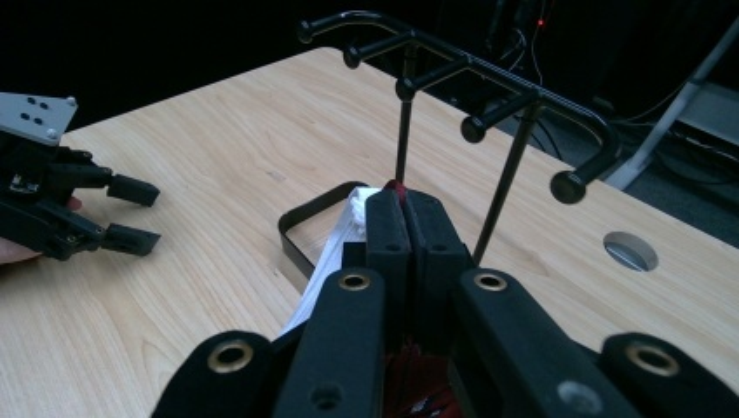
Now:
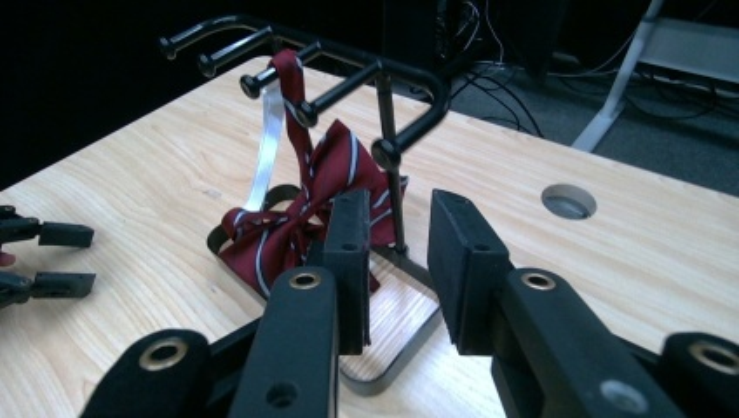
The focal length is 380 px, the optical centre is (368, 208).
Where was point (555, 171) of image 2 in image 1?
[617, 218]
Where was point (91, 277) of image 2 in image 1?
[156, 238]
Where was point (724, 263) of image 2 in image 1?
out of view
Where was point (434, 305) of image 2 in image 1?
hidden
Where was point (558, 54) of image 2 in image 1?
[594, 97]
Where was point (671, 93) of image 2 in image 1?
[700, 156]
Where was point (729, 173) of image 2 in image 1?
out of view
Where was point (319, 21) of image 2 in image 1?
hidden
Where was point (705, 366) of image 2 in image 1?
on the gripper
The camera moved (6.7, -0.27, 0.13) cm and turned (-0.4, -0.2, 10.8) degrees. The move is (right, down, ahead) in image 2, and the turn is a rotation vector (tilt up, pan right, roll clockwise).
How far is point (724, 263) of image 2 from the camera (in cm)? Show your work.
In image 1: out of view, so can't triangulate
Depth ≈ 30.6 cm
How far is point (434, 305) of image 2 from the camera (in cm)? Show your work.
In image 1: hidden, so can't triangulate
Depth ≈ 29.1 cm
